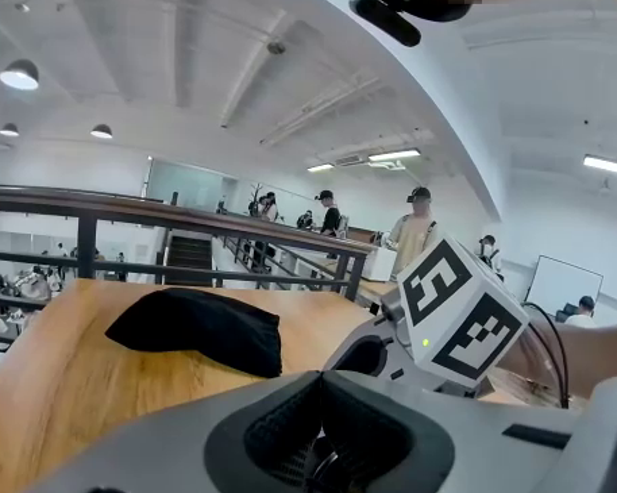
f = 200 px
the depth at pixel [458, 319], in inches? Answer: 3.6 inches.
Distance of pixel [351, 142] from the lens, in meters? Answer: 4.874 meters.
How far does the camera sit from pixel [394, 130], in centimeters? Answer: 372.9 centimeters.
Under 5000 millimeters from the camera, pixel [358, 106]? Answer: Yes.
